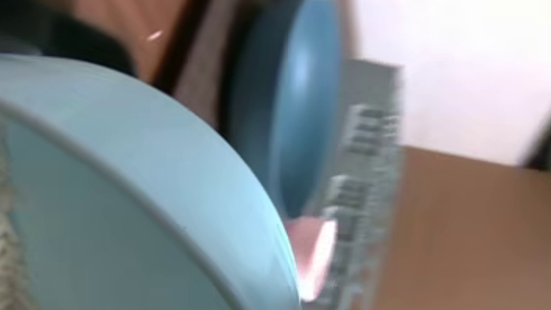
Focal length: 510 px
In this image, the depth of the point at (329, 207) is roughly 61 centimeters.
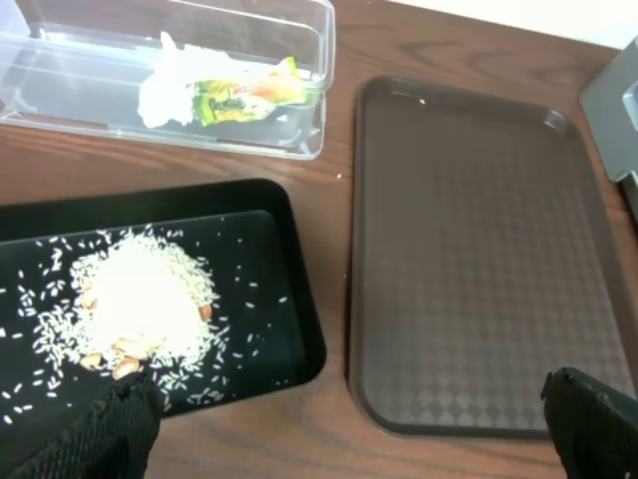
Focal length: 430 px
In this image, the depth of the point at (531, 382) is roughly 39 centimeters.
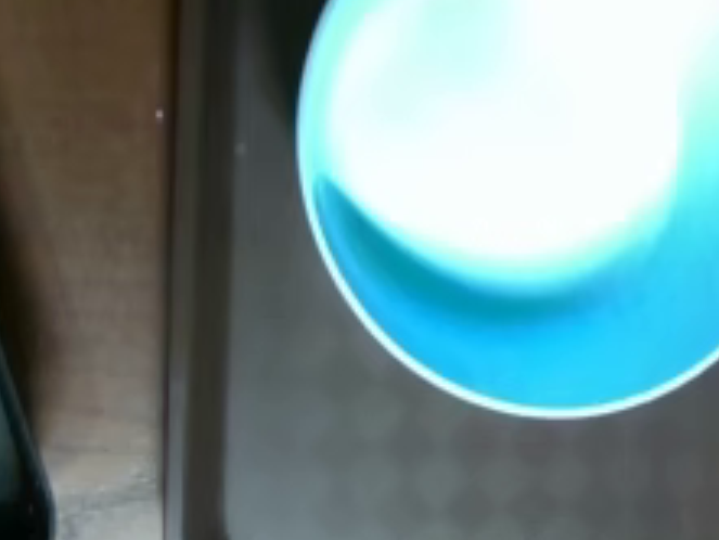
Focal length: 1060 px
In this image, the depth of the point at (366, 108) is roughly 26 centimeters.
